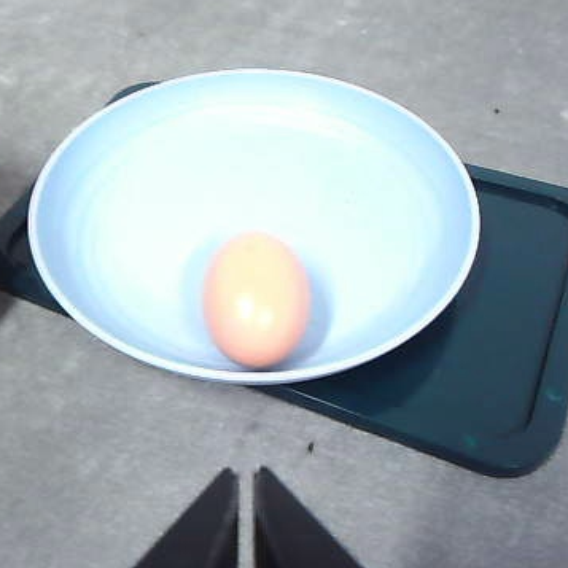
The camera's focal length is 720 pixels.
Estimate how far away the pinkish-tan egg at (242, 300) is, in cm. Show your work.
Actual size ~ 4.1 cm
Edge pixels: (204, 300), (309, 300)
Size in the image = 309 - 204 = 105 px
Distance from the camera = focal length * actual size / size in the image = 720 * 4.1 / 105 = 28.1 cm
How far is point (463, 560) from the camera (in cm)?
25.4
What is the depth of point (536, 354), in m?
0.302
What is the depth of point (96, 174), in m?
0.354
